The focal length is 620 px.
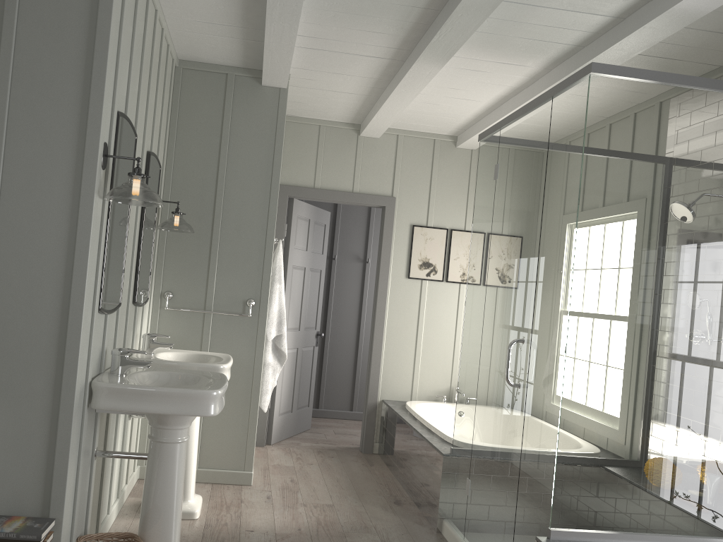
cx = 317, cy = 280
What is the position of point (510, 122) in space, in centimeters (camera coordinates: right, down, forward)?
(101, -83, 325)

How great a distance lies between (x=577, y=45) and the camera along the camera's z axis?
3.34 metres

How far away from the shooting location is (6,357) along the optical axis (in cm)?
234

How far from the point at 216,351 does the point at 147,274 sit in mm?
762

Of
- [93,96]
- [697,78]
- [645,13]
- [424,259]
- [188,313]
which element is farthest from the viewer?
[424,259]

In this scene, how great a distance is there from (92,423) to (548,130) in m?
2.40

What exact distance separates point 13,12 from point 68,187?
2.22 feet

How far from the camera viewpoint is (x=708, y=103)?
100 inches

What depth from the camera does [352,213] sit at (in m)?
6.63

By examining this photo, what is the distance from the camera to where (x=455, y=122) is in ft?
16.4

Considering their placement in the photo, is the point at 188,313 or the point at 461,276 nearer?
the point at 188,313

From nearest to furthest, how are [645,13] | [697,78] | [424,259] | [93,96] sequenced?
[93,96] < [697,78] < [645,13] < [424,259]

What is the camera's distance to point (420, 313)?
211 inches

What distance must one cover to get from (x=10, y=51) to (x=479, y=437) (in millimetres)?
2776

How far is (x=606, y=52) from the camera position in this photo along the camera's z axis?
3.16 m

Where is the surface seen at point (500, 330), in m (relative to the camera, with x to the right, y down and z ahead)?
(0.92, 0.25, 3.14)

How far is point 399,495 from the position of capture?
14.0 ft

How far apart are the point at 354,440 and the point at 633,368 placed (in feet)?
11.5

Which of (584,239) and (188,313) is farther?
(188,313)

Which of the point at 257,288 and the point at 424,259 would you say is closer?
the point at 257,288

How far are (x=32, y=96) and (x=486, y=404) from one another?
252cm

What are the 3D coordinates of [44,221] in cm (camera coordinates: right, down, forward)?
(-103, -22, 235)

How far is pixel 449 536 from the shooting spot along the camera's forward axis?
3.52 metres
